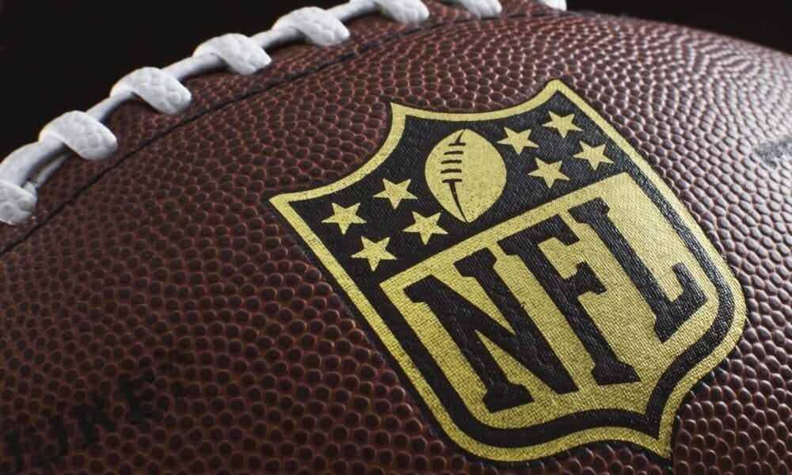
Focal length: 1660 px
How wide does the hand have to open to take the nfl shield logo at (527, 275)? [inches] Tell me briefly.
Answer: The span of the nfl shield logo at (527, 275) from edge to edge is 2.0 inches.
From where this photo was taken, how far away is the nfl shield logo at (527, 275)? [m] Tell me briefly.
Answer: The z-distance from the camera to the nfl shield logo at (527, 275) is 0.241 metres.
